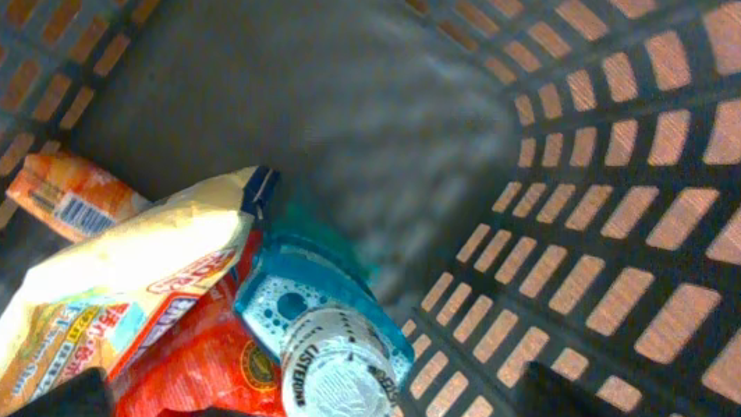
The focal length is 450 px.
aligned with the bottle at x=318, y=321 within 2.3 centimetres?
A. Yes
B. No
A.
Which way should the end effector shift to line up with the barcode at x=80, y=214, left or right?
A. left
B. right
A.
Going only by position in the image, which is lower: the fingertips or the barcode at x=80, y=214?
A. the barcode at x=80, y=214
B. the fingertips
B.
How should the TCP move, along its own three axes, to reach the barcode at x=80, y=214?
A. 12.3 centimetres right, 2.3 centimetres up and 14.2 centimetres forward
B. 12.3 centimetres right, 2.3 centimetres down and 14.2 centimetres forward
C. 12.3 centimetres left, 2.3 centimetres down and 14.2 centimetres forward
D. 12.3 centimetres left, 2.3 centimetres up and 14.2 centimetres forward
C.
